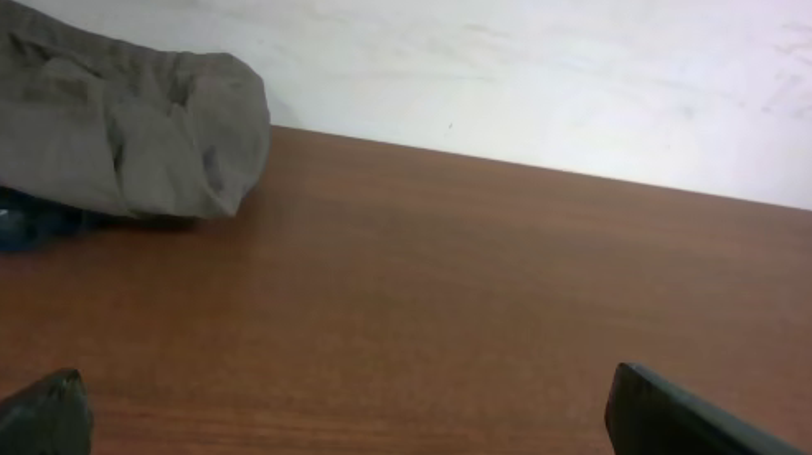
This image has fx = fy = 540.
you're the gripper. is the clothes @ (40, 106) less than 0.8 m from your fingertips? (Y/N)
Y

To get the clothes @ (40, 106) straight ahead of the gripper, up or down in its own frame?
down

